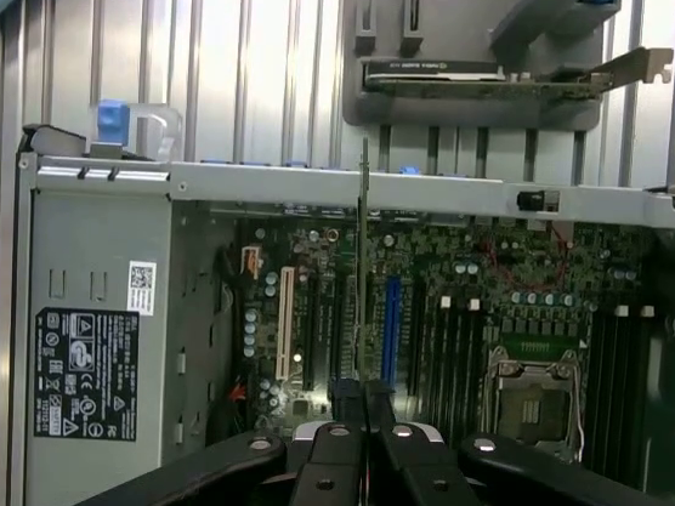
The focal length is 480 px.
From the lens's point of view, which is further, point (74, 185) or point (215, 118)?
point (215, 118)

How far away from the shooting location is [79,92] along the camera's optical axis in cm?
38.5

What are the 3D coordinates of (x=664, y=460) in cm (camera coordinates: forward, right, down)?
(35.7, 24.6, 15.6)

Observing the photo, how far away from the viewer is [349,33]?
0.377 metres

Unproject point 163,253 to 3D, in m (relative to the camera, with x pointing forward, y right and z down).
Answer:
(0.229, -0.083, 0.000)

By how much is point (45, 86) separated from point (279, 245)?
23.4 centimetres

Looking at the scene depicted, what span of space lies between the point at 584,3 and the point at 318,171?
10.40 inches

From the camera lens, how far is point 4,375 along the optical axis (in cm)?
40.0

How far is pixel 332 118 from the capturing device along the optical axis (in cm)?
38.7

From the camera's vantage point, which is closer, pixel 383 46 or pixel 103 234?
pixel 103 234

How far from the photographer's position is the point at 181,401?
0.262m

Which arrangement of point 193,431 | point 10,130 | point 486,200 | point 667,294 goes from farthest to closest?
point 10,130
point 667,294
point 193,431
point 486,200

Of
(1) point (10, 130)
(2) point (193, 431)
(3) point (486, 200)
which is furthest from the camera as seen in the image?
(1) point (10, 130)

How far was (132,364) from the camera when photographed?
0.231 metres

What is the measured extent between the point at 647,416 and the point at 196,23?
1.572 feet

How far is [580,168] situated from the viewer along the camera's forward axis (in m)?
0.390

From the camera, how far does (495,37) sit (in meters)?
0.365

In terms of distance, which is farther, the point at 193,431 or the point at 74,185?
the point at 193,431

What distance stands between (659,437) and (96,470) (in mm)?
388

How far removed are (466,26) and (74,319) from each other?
346 mm

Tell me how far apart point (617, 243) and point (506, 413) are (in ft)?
0.525

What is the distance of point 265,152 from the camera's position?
388 mm

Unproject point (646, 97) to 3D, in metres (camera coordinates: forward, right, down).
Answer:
(0.386, 0.255, -0.128)
